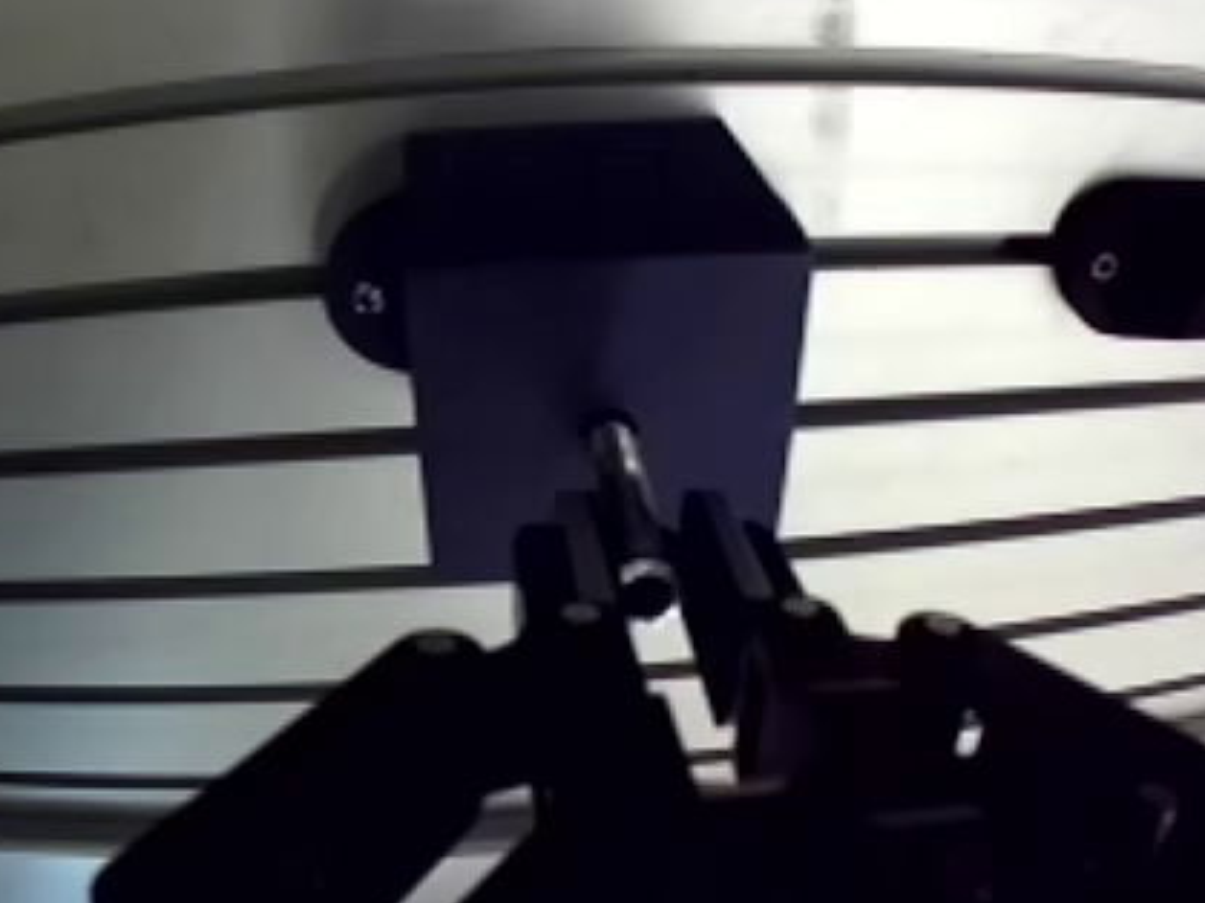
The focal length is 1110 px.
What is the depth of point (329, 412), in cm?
29.2
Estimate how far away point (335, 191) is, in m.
0.26
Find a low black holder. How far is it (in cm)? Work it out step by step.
Location: (570, 277)
Opposite edges: (397, 370), (807, 284)
Size in the image = sqrt((807 - 397)**2 + (370 - 284)**2) = 419 px
True size ~ 7.7 cm
Distance = focal length * true size / size in the image = 1110 * 7.7 / 419 = 20.4 cm
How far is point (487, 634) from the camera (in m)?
0.34
